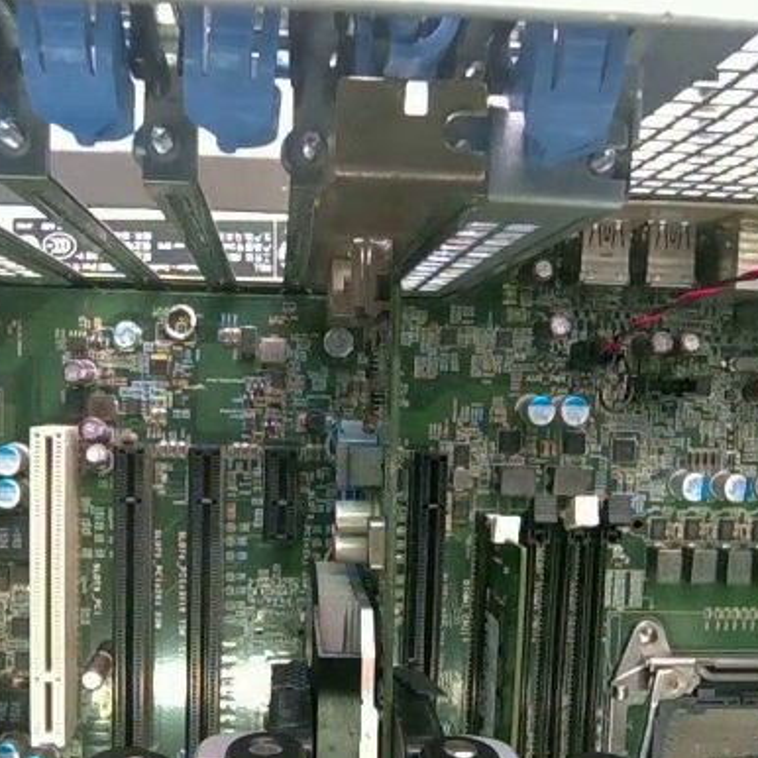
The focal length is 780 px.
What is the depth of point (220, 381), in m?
0.215
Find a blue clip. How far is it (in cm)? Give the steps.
Location: (79, 65)
Opposite edges: (27, 76), (124, 61)
Size in pixels = sqrt((124 - 27)^2 + (76 - 61)^2) = 98 px
True size ≈ 1.2 cm
Distance from the camera = focal length * true size / size in pixels = 780 * 1.2 / 98 = 9.6 cm
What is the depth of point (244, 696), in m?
0.220
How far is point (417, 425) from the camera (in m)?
0.218
